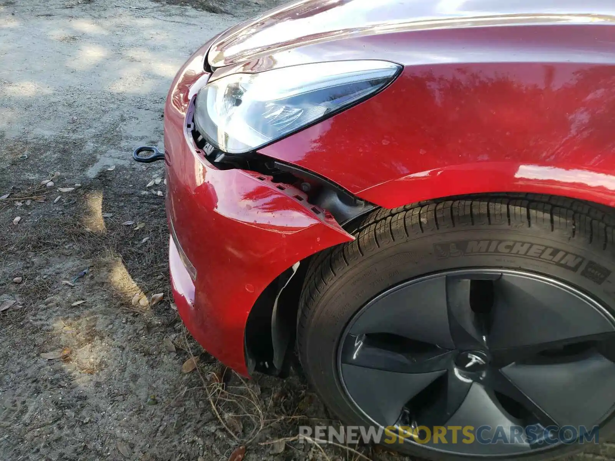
Give the depth of the headlight lens at pixel 283,101 relative to the camera. In millimeters, please.
Answer: 1038 mm
How far off is the front bumper at pixel 228,230 from whoever took this picture in millimeters?
Answer: 1044 mm
Report the depth value at the wheel spoke at pixel 393,356. In millimeters, please.
Answer: 1133 mm
